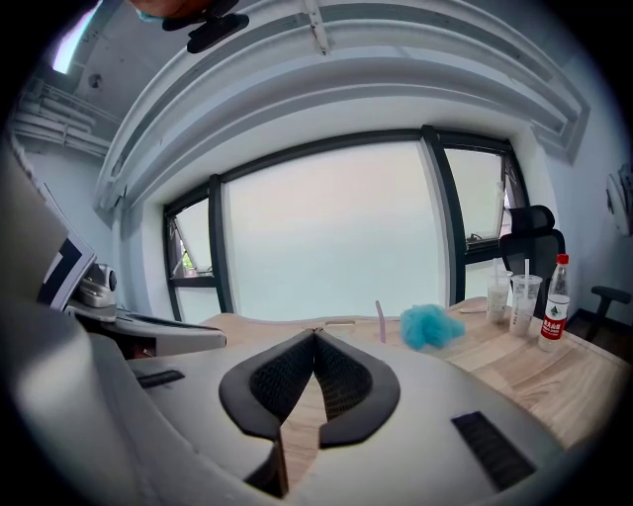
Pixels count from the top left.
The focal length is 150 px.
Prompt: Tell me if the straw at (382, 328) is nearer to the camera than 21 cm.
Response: No

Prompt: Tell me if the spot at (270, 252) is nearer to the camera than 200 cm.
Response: Yes

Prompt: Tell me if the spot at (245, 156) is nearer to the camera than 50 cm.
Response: No

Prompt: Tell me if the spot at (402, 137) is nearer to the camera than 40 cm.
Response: No

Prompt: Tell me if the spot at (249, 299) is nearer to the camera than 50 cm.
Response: No

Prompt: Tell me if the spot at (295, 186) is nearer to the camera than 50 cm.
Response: No

